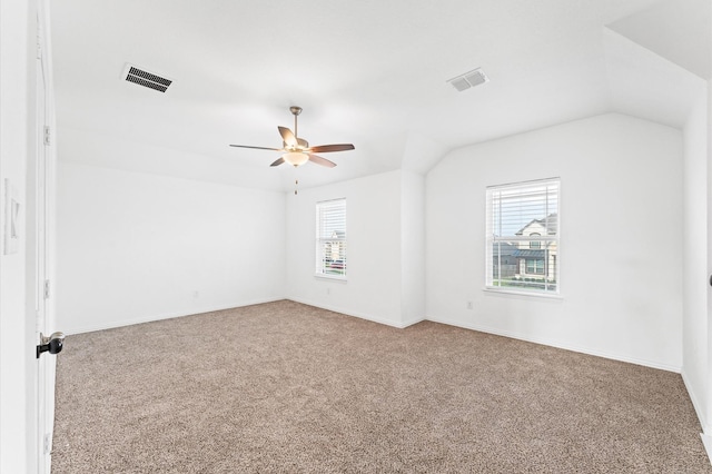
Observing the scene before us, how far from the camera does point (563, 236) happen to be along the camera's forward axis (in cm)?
389

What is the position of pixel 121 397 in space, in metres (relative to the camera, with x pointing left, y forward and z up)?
(1.94, 2.71, -1.33)

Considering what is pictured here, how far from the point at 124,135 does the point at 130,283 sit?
219cm

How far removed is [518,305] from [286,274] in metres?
4.57

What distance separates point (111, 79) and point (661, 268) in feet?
18.2

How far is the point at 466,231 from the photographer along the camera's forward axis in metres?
4.72

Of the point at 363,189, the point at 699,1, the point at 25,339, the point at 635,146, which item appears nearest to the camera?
the point at 25,339

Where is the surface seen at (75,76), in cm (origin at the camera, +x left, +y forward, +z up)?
(243, 282, 139)

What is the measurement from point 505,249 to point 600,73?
228 cm

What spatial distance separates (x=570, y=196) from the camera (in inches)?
151

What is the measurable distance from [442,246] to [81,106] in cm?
474

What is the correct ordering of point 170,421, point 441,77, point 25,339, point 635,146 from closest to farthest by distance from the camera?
1. point 25,339
2. point 170,421
3. point 441,77
4. point 635,146

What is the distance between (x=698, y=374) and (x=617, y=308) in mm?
1065

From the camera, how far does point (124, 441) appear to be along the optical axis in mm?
2139

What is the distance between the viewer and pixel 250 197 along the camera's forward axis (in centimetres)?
648

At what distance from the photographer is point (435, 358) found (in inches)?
140

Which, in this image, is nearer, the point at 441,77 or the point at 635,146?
the point at 441,77

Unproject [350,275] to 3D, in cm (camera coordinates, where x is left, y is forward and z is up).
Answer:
(9, 562, -66)

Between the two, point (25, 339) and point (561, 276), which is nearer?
point (25, 339)

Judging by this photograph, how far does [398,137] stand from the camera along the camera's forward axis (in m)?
4.29

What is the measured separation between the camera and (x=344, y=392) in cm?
279

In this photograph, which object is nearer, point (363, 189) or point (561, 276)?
point (561, 276)

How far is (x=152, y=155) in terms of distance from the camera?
4.86 metres
